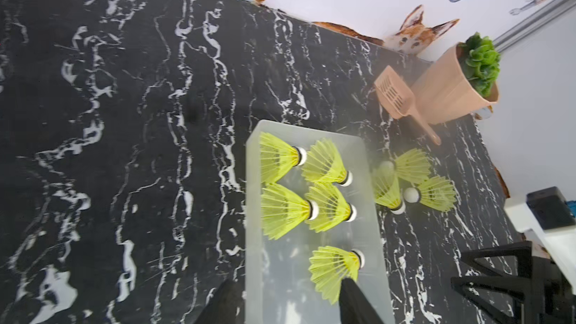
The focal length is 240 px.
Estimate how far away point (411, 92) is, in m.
0.53
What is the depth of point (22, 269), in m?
0.21
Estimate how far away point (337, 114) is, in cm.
43.8
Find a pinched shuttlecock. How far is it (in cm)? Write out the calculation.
Location: (336, 264)
Endpoints: (315, 286), (348, 251)
Span in pixels = √((348 - 315)² + (286 - 251)²) = 48 px
Actual span ≈ 5.9 cm
Distance from the camera = focal length · actual span / span in pixels = 240 · 5.9 / 48 = 29.5 cm
